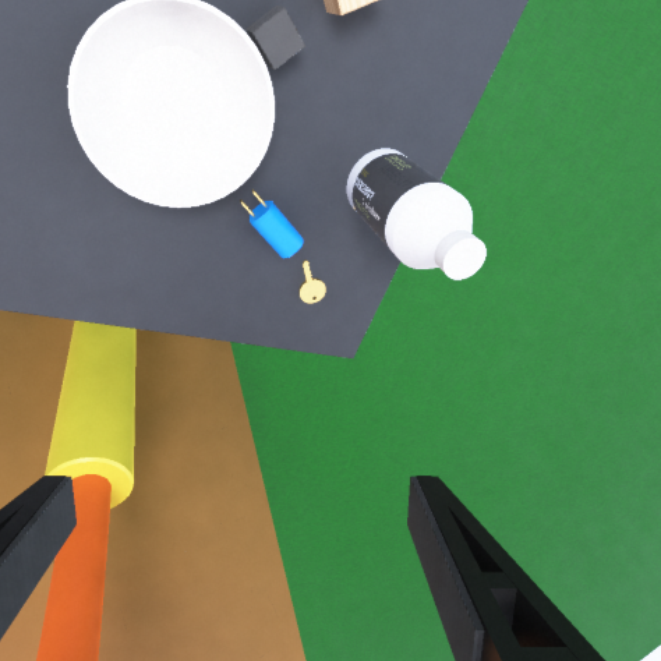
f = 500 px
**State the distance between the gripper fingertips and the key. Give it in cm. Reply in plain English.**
My estimate: 38.3 cm.

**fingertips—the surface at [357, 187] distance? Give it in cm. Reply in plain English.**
About 34.7 cm from the surface at [357, 187].

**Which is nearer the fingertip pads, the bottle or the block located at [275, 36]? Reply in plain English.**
That would be the bottle.

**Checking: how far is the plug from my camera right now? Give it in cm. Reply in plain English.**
41.2 cm.

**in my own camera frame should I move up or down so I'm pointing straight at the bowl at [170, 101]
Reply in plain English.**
Up, in its own frame.

